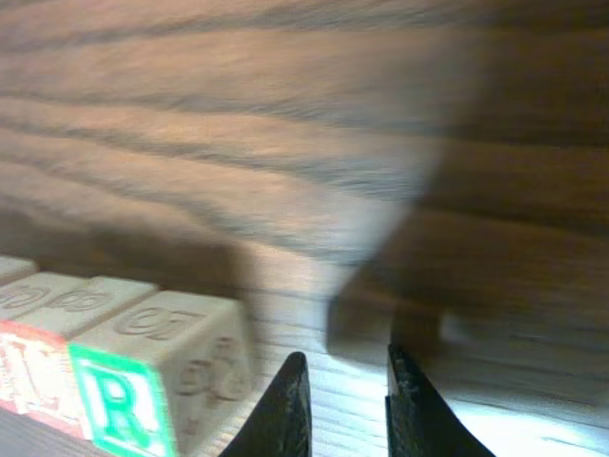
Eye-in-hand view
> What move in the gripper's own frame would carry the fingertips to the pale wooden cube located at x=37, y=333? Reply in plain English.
Expressed in the hand's own frame, the displacement to the pale wooden cube located at x=37, y=333 is 0.072 metres left, 0.004 metres up and 0.012 metres forward.
